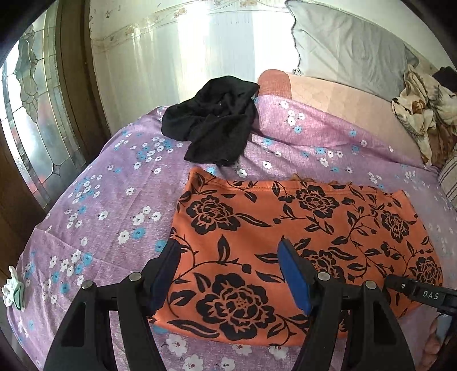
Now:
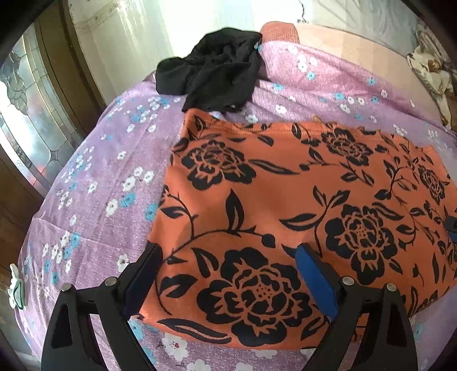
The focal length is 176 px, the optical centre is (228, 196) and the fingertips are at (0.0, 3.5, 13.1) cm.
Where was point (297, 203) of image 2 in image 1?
[269, 245]
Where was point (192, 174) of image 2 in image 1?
[194, 222]
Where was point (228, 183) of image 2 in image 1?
[220, 230]
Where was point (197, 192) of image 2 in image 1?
[198, 235]
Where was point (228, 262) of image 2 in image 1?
[217, 282]
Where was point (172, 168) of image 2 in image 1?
[179, 215]
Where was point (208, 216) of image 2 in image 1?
[205, 252]
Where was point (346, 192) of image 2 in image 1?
[307, 240]
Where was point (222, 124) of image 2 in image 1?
[218, 181]
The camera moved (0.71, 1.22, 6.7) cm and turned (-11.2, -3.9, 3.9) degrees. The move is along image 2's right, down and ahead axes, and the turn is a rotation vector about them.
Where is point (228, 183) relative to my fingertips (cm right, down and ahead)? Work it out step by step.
In image 1: (220, 230)
Lens distortion: too large to triangulate
Depth by eye ≈ 15.2 cm
Right of the camera = (x − centre x) × depth / focal length = (228 − 228) × 15.2 / 176 = 0.0 cm
Down from the camera = (y − centre y) × depth / focal length = (183 − 196) × 15.2 / 176 = -1.1 cm
From the fingertips = (right, down, depth) − fingertips = (0.0, -1.1, 15.2) − (0.0, 3.5, 13.1) = (0.0, -4.6, 2.1) cm
Would closing now pinch that exact spot? no
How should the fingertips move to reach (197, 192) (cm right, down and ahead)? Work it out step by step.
In image 1: (198, 235)
Lens distortion: small
Without the rotation = (198, 235) rotated by (11.2, 3.9, -3.9) degrees = (212, 201)
Disparity in x = 212 − 197 = 15 px
Pixels from centre = 212 − 228 = -16 px
Depth = (focal length × move right − pixels from centre × move ahead) / disparity = (176 × 0.71 − (-16) × 6.7) / 15 = (124.96 − (-107.2)) / 15 = 232.16 / 15 = 15.5 cm
Right of the camera = (x − centre x) × depth / focal length = (197 − 228) × 15.5 / 176 = -2.7 cm
Down from the camera = (y − centre y) × depth / focal length = (192 − 196) × 15.5 / 176 = -0.4 cm
From the fingertips = (right, down, depth) − fingertips = (-2.7, -0.4, 15.5) − (0.0, 3.5, 13.1) = (-2.7, -3.9, 2.4) cm
Would closing now pinch that exact spot? no
